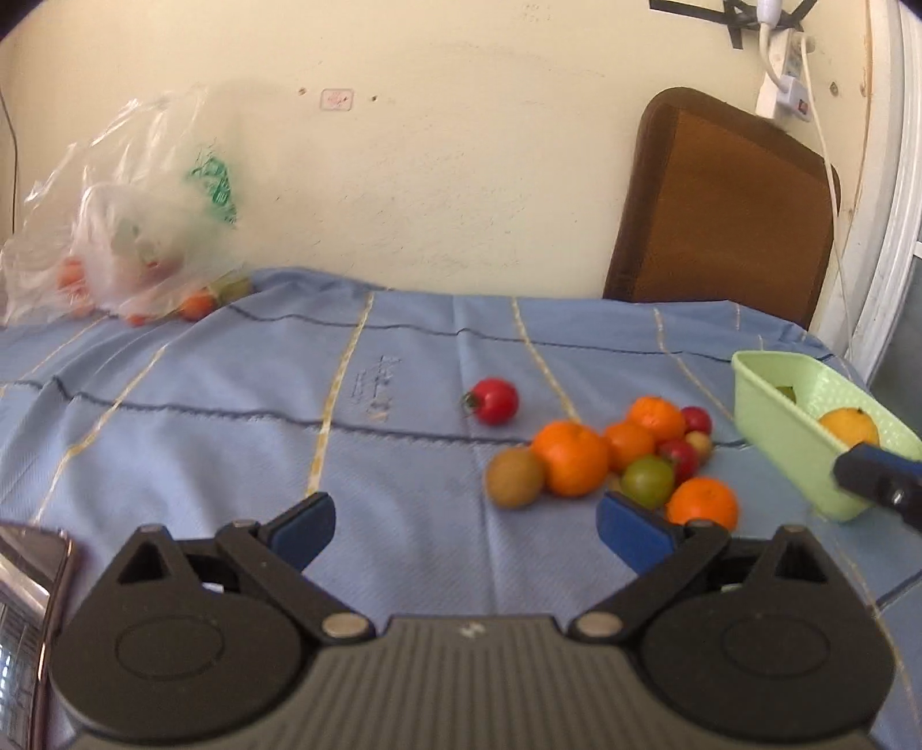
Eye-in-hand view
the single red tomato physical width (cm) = 3.0
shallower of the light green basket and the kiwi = kiwi
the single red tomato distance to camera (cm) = 24.9
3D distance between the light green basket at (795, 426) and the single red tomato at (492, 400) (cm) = 20.5
